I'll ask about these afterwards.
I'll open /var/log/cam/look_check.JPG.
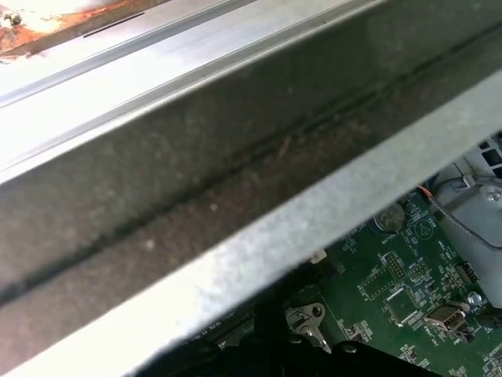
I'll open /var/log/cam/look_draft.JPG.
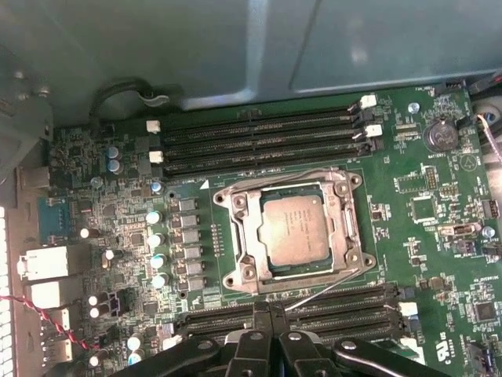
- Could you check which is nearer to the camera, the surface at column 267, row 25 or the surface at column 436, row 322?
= surface at column 267, row 25
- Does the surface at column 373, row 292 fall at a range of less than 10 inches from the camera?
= yes
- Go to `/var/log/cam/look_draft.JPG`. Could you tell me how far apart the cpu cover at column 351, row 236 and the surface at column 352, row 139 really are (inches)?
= 2.6
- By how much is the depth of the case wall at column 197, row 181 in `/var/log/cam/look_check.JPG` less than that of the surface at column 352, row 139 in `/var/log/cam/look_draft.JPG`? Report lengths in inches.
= 7.4
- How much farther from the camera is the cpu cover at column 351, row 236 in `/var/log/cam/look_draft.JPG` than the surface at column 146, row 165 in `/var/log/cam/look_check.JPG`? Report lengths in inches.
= 7.0
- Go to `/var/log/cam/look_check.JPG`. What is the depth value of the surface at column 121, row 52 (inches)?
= 8.3
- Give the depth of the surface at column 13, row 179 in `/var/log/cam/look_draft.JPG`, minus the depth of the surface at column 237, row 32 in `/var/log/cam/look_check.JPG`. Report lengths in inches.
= -1.9
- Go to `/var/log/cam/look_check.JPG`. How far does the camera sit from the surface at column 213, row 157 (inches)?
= 1.1
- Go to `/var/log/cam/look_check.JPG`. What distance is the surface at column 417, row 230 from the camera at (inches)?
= 7.5
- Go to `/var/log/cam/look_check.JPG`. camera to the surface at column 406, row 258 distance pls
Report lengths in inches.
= 7.3
